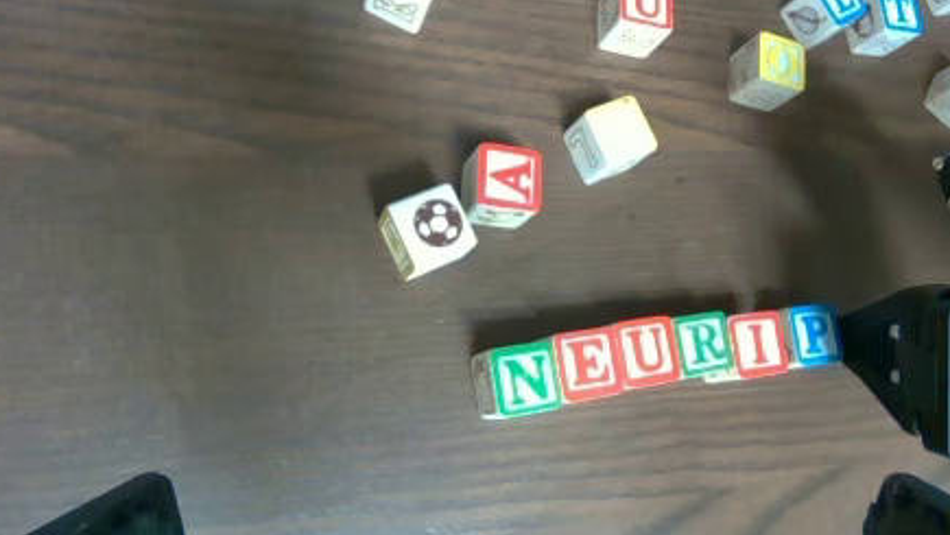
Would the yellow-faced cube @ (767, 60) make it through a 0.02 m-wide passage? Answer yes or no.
no

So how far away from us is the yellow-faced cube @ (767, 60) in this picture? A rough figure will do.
0.39 m

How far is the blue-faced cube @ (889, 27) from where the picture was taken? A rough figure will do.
0.42 m

